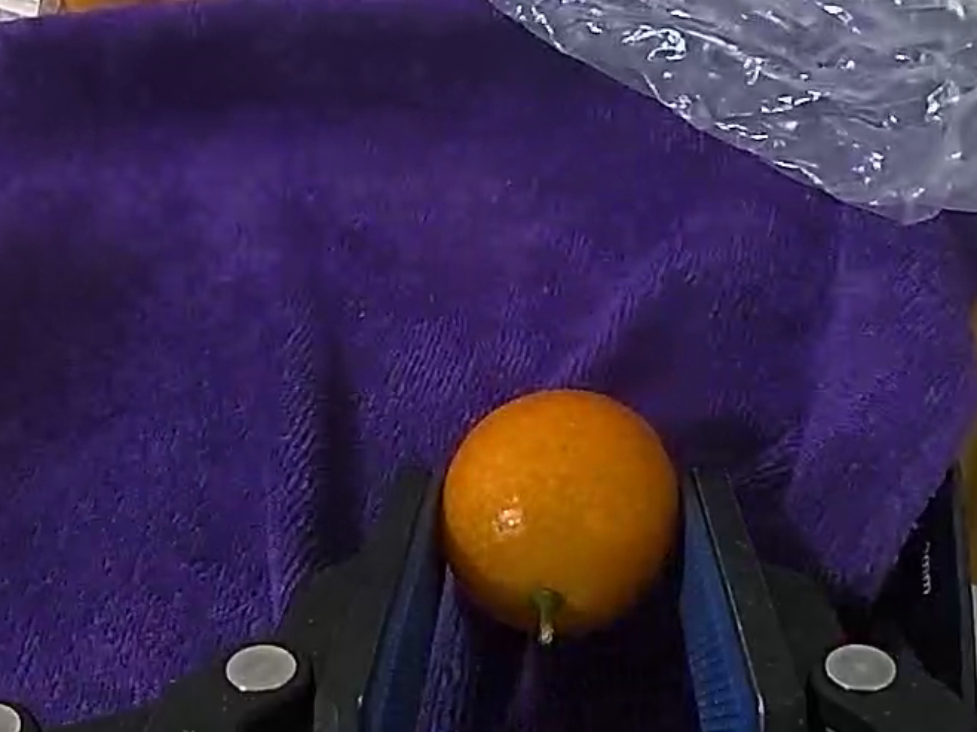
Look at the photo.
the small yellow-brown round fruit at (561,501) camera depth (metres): 0.106
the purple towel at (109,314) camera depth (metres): 0.178
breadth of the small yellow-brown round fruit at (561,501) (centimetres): 2.9
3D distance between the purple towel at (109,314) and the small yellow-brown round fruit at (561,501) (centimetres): 12.2
